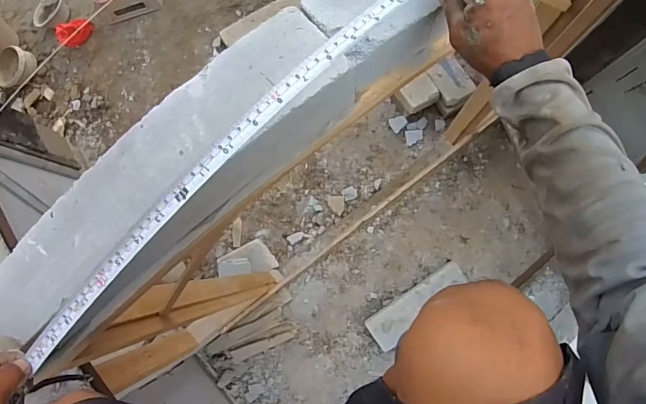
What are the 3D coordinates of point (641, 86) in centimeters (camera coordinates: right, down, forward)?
(138.9, -56.0, 163.6)

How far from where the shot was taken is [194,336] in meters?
2.019

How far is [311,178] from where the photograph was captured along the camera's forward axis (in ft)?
8.960

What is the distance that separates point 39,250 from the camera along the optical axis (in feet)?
1.333

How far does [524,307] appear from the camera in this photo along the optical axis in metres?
0.259

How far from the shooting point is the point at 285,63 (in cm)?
41.4

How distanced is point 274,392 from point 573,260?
8.214ft

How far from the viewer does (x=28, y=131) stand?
2319mm

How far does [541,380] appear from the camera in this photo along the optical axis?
0.229m

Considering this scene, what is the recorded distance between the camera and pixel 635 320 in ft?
0.784

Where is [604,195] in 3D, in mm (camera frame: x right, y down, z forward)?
(203, -10, 289)

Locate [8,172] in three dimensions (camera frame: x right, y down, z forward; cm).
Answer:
(-151.7, -19.2, 185.1)

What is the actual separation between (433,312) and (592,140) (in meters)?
0.182

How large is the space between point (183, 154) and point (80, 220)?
0.124m

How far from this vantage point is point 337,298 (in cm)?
258.0
